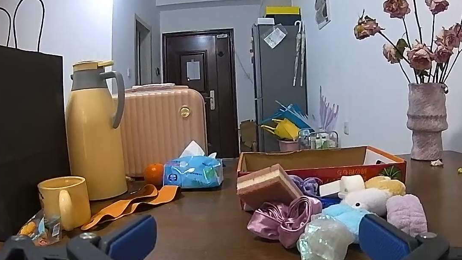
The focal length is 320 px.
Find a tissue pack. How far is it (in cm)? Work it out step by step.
Location: (194, 171)
Endpoints: (164, 173), (222, 171)
Size in the image = √((222 - 164)² + (173 - 171)²) = 58 px
Actual size ≈ 13.4 cm
Distance = focal length · actual size / size in the image = 320 · 13.4 / 58 = 73.9 cm
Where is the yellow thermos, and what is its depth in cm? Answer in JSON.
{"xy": [94, 131], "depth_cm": 62.3}
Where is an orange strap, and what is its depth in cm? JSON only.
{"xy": [133, 206], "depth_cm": 56.8}
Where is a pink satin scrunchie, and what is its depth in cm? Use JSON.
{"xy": [288, 216], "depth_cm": 41.7}
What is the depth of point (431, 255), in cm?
7.9
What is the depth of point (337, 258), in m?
0.33
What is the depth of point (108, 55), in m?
2.76
